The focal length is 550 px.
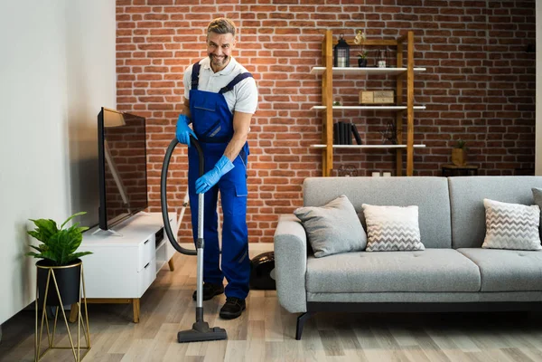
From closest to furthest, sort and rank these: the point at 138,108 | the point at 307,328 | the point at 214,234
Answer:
the point at 307,328 → the point at 214,234 → the point at 138,108

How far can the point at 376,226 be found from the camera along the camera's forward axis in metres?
3.24

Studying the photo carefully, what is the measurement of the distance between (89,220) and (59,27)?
1289mm

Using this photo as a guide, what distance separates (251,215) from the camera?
506 centimetres

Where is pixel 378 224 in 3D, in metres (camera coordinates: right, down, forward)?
(0.63, 0.26, 3.24)

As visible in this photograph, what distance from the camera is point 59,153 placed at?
324 centimetres

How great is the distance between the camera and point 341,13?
197 inches

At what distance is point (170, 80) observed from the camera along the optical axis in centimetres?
500

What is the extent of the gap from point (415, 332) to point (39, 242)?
2078 millimetres

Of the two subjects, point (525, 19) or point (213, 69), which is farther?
point (525, 19)

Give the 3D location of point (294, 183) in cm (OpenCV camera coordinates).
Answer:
(21, 2, 508)

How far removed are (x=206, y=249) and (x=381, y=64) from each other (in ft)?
7.65

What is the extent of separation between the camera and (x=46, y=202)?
3.07 meters

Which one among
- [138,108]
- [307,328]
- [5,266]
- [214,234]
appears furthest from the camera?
[138,108]

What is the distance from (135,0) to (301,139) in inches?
76.8

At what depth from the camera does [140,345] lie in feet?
9.09

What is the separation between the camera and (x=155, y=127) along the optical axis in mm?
5020

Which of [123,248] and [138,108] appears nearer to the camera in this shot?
[123,248]

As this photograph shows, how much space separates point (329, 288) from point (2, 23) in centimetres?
202

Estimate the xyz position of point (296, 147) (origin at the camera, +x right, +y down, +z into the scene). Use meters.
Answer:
(0.24, -0.30, 5.07)

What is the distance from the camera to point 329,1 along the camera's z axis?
16.4ft

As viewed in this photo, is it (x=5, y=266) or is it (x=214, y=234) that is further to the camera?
(x=214, y=234)

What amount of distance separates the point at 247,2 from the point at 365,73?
1.25 metres
